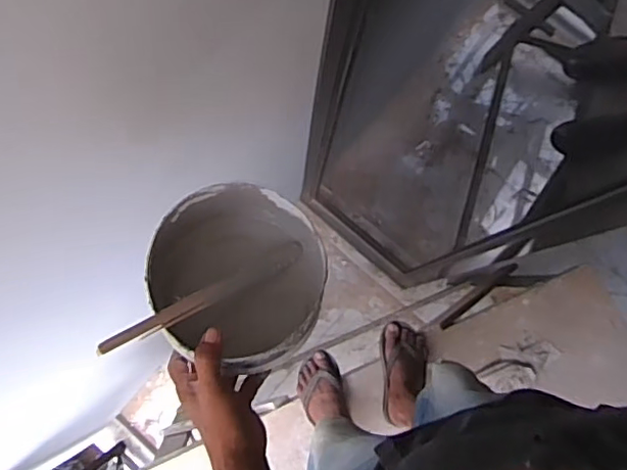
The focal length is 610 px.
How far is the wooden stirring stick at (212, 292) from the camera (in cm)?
59.7
